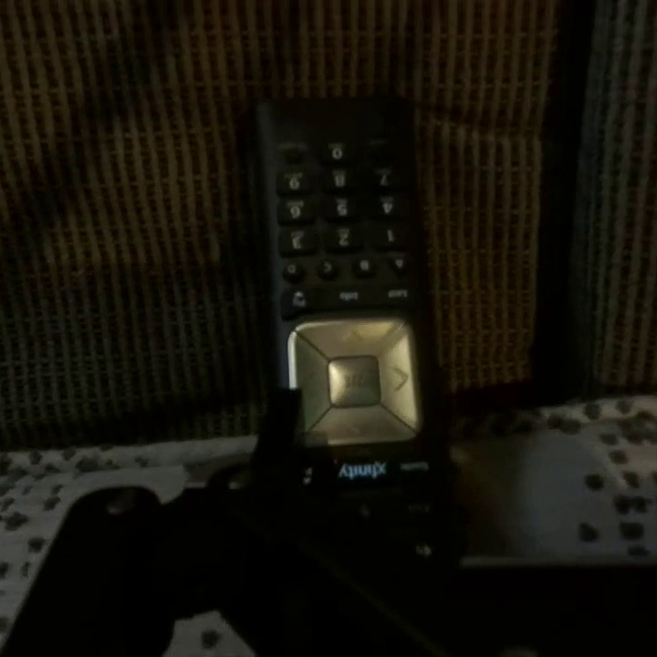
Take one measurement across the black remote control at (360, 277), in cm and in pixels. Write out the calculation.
True span ≈ 4.3 cm
Endpoints: (270, 286), (427, 271)
Span in pixels = √((427 − 270)² + (286 − 271)²) = 158 px
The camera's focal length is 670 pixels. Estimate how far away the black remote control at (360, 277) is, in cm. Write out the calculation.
Distance = focal length × true span ÷ span in pixels = 670 × 4.3 ÷ 158 = 18.2 cm
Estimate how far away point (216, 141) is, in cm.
21.4
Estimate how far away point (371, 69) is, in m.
0.21
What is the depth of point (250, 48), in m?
0.20
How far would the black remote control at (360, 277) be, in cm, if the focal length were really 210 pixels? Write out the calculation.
Distance = focal length × true span ÷ span in pixels = 210 × 4.3 ÷ 158 = 5.7 cm
